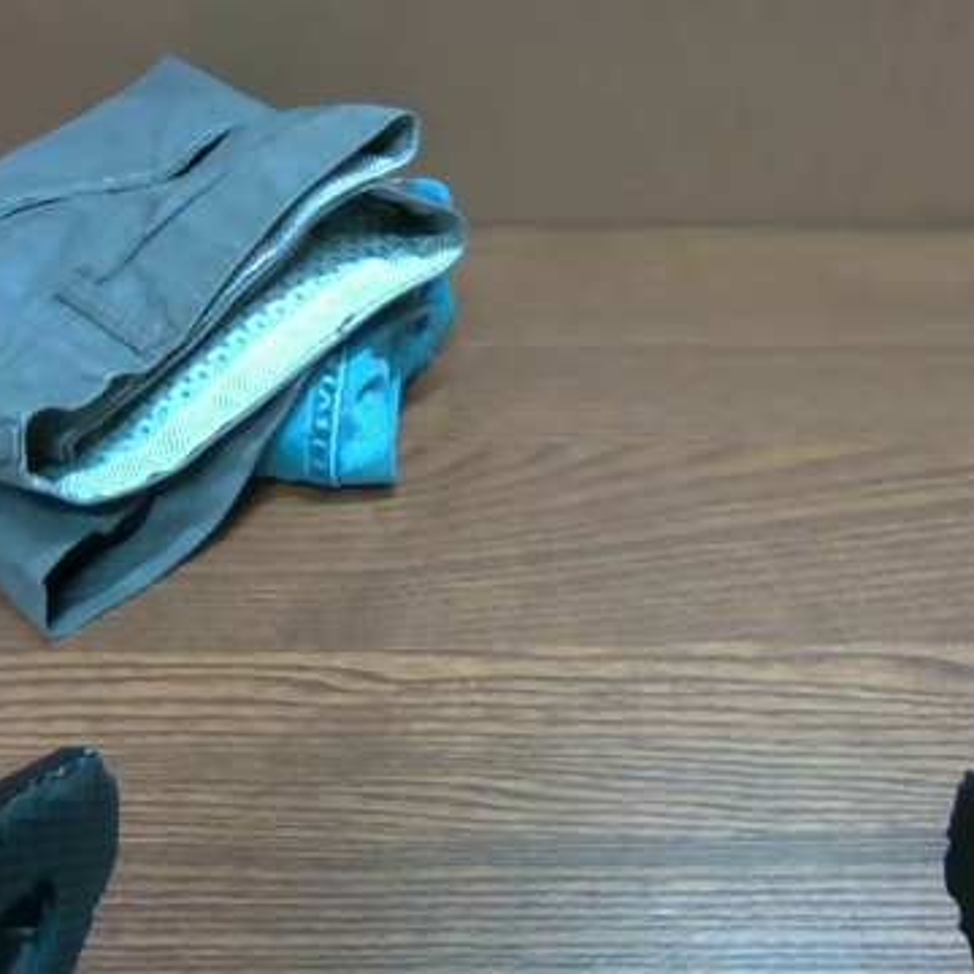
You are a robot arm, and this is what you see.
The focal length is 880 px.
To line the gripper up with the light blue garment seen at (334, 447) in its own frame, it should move 8.5 cm left and 7.2 cm down.
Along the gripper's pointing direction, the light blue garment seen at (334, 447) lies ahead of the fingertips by 26.3 cm.
